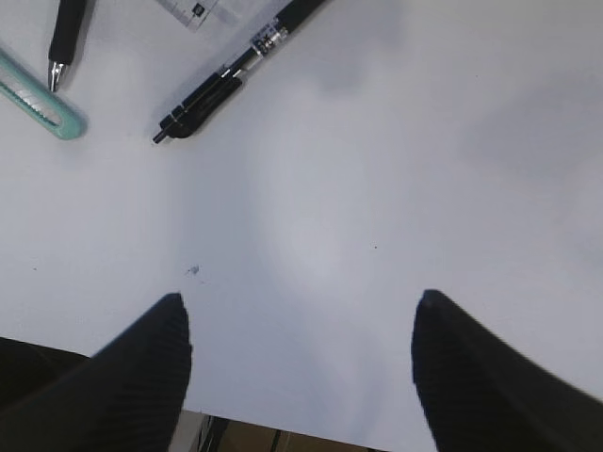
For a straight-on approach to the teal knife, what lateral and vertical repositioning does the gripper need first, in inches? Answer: 5.3 inches to the left, then 1.0 inches up
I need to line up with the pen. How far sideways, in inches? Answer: 1.1 inches to the left
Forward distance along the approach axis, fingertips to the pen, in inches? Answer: 6.2 inches
